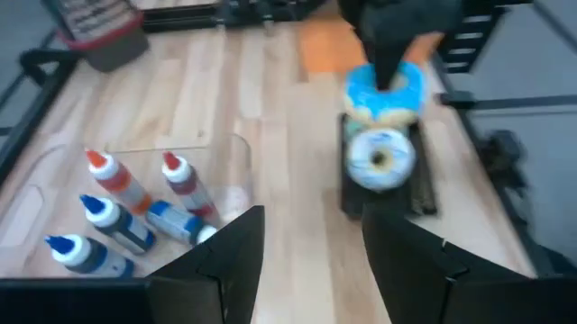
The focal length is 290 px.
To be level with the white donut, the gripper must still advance 25.4 centimeters.
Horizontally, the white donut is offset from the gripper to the right.
